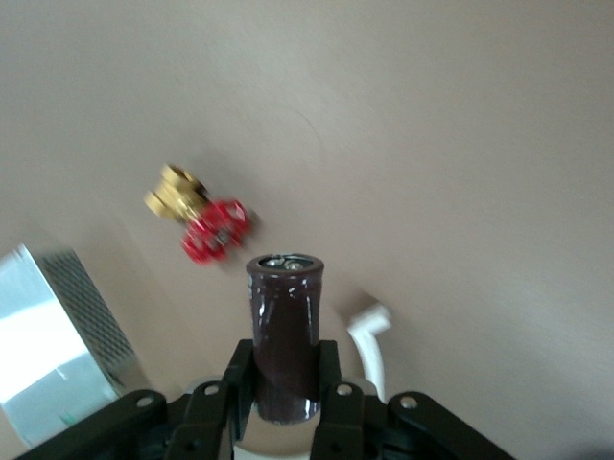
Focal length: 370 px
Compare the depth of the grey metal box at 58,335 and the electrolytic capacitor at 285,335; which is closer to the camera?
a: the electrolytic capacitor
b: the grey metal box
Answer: a
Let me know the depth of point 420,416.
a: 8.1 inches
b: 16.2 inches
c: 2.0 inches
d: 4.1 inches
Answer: d
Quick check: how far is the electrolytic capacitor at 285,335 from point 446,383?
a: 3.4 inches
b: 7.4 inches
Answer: b
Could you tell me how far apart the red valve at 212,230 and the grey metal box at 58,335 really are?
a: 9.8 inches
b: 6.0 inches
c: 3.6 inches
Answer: b
